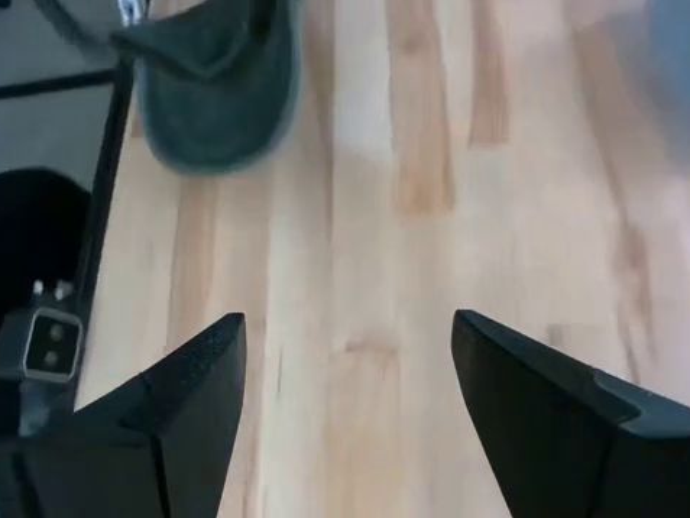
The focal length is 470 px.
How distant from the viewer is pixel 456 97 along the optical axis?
363 millimetres

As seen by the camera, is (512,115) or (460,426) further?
(512,115)

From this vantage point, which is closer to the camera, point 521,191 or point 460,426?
point 460,426

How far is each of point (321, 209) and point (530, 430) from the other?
0.925 feet

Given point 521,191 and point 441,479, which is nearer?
point 441,479

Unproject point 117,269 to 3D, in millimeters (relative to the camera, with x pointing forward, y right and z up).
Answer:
(356, -178, -8)

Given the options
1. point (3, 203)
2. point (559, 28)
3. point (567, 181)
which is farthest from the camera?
point (3, 203)

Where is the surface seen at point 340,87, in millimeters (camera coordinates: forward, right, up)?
(383, -4, 140)

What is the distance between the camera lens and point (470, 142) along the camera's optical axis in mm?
348

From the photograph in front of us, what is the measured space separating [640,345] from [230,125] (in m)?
0.306

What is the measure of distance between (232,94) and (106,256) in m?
0.162

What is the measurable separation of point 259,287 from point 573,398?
0.282m

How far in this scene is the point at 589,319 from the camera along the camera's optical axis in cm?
29.5

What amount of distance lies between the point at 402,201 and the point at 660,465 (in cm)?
29.4

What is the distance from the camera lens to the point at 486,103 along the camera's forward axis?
14.04 inches

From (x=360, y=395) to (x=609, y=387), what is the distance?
239mm

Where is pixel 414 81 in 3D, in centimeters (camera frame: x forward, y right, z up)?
(37.4, 5.4, 14.0)

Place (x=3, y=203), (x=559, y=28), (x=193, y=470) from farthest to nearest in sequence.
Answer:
(x=3, y=203) → (x=559, y=28) → (x=193, y=470)

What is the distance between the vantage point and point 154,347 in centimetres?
33.0

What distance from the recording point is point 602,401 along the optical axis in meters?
0.067

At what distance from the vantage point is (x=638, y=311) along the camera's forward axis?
0.292 meters

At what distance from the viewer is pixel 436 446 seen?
0.283 m

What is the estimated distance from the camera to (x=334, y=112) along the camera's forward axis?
376 millimetres
